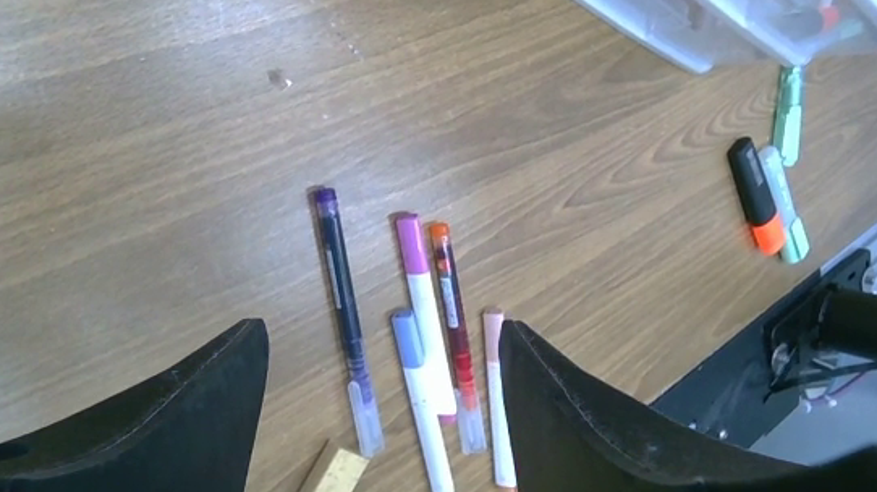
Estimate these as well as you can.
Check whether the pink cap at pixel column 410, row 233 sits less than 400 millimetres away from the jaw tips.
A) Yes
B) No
A)
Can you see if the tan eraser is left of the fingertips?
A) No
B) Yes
B)
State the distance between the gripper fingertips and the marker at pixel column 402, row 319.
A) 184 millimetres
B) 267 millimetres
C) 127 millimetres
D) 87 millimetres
A)
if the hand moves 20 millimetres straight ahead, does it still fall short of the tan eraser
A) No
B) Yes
B)
